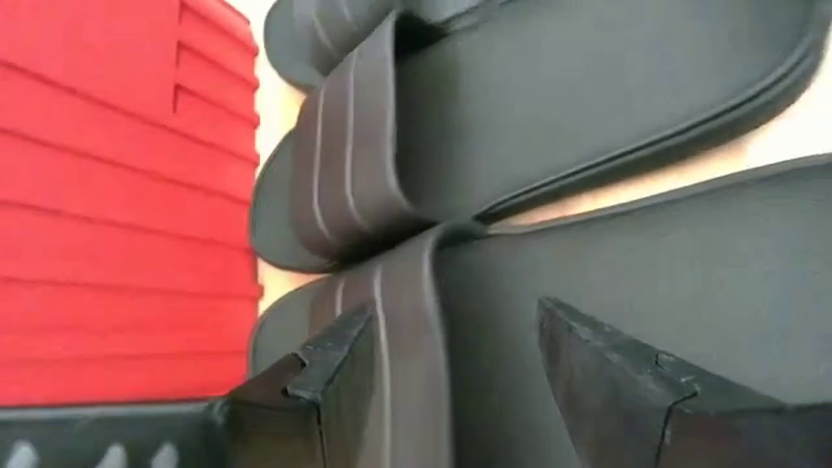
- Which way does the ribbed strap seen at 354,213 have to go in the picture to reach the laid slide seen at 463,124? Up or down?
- Up.
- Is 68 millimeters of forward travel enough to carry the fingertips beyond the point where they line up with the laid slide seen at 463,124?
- No.
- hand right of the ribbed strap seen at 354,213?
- Yes.
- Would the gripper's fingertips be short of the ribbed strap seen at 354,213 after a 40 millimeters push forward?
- Yes.
